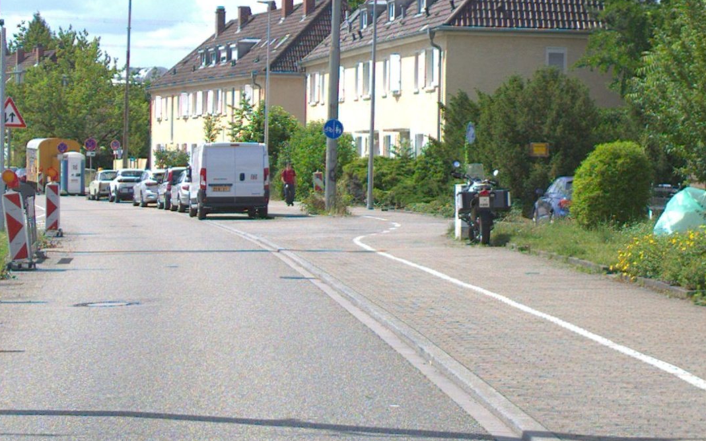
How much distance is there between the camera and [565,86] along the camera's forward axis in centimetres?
6649

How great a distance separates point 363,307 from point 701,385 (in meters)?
8.29

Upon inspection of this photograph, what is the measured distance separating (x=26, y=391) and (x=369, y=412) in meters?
2.56

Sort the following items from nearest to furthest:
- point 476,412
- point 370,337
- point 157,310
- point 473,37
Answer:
point 476,412, point 370,337, point 157,310, point 473,37

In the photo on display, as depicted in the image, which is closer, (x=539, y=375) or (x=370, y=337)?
(x=539, y=375)

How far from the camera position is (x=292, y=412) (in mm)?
13810

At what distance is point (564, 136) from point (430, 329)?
46528 mm

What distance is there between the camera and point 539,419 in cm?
1348

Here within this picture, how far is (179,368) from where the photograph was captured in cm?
1668

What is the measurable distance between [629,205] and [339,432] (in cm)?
3015

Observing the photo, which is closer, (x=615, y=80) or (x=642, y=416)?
(x=642, y=416)

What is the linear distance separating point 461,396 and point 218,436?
2.97m

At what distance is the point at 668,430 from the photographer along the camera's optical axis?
13.1m

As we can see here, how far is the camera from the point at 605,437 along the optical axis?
12.7m

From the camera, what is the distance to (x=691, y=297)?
82.7 feet

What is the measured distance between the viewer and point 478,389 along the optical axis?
15675 mm

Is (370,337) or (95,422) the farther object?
(370,337)

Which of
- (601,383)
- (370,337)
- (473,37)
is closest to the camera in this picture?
(601,383)

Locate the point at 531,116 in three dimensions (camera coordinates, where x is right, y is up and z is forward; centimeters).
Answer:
(528, 305, 6699)

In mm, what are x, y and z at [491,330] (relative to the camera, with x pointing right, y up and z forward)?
(1232, -977, 20305)

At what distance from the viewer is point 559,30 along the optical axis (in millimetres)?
77196

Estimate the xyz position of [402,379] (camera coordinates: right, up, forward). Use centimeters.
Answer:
(35, -113, 1619)

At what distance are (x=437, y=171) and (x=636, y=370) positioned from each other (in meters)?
56.8
